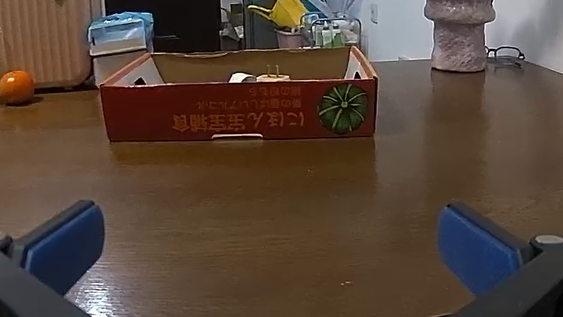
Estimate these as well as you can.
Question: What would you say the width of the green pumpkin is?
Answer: The physical width of the green pumpkin comes out to 57 mm.

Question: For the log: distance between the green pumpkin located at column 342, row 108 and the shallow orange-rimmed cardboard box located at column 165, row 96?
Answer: Measured in 3D, the distance from the green pumpkin located at column 342, row 108 to the shallow orange-rimmed cardboard box located at column 165, row 96 is 204 mm.

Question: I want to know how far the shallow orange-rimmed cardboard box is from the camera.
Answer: From the lens, the shallow orange-rimmed cardboard box is about 590 mm away.

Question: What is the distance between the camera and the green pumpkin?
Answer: The depth of the green pumpkin is 587 mm.

